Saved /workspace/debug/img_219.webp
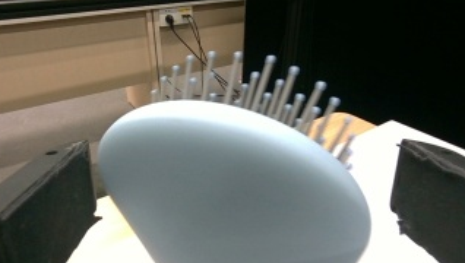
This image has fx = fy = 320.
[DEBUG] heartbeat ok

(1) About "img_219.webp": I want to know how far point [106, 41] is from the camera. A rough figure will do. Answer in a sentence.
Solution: Looking through the camera, point [106, 41] is about 145 cm away.
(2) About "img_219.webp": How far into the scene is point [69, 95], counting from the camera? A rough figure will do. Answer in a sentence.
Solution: The estimated depth of point [69, 95] from the camera is 146 cm.
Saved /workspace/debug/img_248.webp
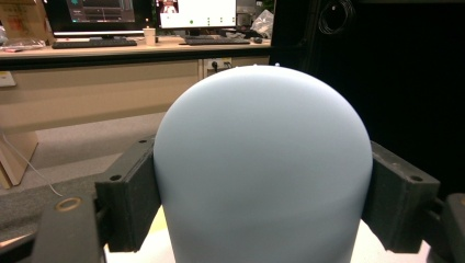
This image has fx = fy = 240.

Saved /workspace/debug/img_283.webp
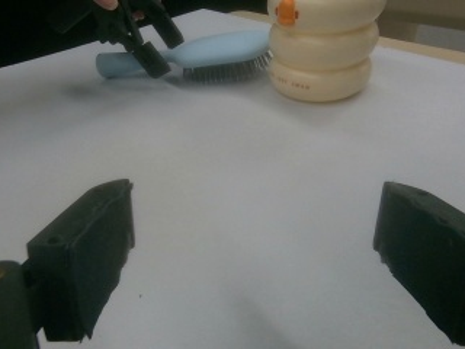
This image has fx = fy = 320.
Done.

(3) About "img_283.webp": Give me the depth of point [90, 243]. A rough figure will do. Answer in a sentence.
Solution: By my estimate, point [90, 243] is 7 cm from the camera.
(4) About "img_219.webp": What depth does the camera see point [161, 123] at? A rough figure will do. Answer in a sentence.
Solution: The camera is separated from point [161, 123] by 7 cm.
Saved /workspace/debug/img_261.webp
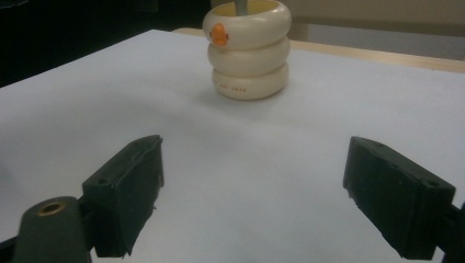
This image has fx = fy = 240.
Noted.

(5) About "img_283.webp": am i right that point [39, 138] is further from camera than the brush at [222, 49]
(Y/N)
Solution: N.
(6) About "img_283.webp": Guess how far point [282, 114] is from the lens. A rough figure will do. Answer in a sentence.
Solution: The range from the camera to point [282, 114] is 31 cm.
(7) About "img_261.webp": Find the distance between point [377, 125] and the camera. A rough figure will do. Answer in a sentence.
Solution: The z-distance from the camera to point [377, 125] is 25 cm.
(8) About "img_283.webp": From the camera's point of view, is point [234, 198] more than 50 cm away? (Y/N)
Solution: N.
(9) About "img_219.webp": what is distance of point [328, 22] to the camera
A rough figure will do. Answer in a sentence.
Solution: Point [328, 22] sits 127 cm from the camera.
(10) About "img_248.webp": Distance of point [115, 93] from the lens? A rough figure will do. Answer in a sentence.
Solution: Point [115, 93] sits 147 cm from the camera.
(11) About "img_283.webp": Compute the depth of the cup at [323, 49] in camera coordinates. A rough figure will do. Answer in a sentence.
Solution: In camera coordinates, the cup at [323, 49] has a depth of 28 cm.
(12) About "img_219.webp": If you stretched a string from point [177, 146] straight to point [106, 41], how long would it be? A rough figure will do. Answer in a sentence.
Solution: Point [106, 41] lies at a distance from point [177, 146] of about 155 cm.
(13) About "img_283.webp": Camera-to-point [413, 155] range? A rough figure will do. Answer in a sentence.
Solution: Point [413, 155] sits 25 cm from the camera.
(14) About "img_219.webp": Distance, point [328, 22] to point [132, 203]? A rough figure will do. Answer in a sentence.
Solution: The vector from point [328, 22] to point [132, 203] has a length of 133 cm.
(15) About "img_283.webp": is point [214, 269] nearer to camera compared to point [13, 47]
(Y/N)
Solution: Y.
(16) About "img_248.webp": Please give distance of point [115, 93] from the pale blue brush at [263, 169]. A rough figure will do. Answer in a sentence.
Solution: The 3D distance between point [115, 93] and the pale blue brush at [263, 169] comes to 160 cm.
